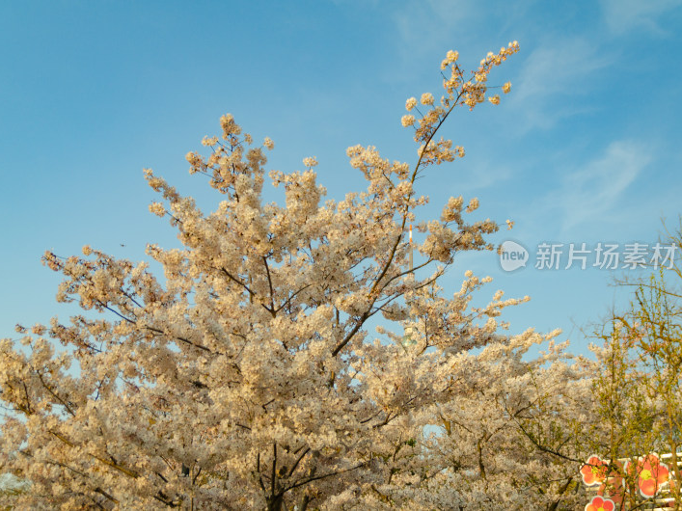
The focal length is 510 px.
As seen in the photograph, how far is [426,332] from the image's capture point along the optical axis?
10361 mm

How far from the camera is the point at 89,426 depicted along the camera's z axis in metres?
5.87

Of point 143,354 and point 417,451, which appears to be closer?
point 143,354

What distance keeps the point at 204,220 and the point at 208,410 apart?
10.0 feet

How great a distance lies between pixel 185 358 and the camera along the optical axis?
324 inches

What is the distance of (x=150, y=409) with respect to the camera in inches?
353

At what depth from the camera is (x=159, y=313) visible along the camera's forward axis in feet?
24.9

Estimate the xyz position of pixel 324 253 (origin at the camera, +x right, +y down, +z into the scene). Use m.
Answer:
(-0.26, -0.04, 7.99)

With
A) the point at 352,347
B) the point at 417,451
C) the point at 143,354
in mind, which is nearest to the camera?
the point at 143,354

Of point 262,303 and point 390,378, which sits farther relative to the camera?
point 262,303

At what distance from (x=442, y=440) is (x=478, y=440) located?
1094 mm

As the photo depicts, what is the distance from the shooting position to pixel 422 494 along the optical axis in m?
10.4

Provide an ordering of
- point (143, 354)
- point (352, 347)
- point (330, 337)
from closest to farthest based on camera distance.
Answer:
point (330, 337) < point (143, 354) < point (352, 347)

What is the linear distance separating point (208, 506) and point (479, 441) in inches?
297

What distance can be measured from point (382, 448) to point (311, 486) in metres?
2.84

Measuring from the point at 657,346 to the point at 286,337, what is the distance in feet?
20.6

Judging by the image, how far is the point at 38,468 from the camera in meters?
6.56

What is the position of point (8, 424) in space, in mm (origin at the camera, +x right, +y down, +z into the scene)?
(-5282, 2687, 7929)

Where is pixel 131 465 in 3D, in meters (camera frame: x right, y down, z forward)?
(-2.88, 2.88, 6.90)

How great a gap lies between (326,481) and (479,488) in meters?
4.43

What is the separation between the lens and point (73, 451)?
19.8 feet

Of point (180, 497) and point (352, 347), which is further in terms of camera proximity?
point (352, 347)

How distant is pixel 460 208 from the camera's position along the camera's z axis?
27.2 ft
